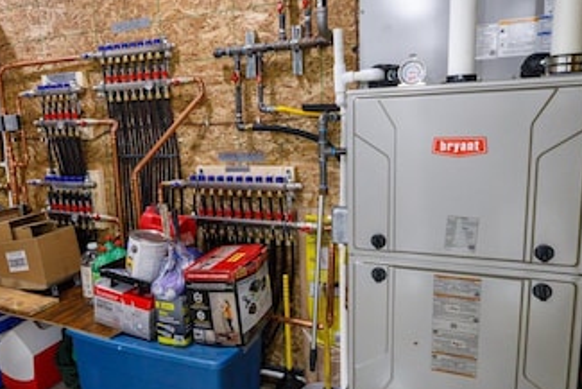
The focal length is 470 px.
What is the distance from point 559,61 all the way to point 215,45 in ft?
5.39

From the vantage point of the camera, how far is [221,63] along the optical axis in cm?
257

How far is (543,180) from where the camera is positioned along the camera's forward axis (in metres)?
1.47

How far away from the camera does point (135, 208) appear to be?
281cm

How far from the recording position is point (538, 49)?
178 centimetres

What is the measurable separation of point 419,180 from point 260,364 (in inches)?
61.8

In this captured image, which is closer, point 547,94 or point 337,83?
point 547,94

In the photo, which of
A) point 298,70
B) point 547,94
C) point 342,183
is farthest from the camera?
point 298,70

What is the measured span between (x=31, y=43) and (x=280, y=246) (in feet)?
7.16

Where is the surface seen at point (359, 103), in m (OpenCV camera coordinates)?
(0.20, -0.30, 1.57)

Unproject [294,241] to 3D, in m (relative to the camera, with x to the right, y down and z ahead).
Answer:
(0.00, 0.25, 2.60)

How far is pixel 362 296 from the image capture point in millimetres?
1679

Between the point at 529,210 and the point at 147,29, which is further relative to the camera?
the point at 147,29

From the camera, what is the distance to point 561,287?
4.91 feet

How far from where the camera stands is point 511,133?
57.6 inches

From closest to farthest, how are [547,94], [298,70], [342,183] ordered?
1. [547,94]
2. [342,183]
3. [298,70]

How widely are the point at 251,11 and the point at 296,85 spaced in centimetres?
47

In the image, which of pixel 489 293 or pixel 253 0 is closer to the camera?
pixel 489 293

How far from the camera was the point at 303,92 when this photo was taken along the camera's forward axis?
2477mm

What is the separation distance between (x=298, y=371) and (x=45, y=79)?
8.11ft

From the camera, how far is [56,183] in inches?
118

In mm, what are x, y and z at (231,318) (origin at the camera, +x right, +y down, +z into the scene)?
(-282, 558, 2101)

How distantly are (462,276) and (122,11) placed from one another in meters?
2.36
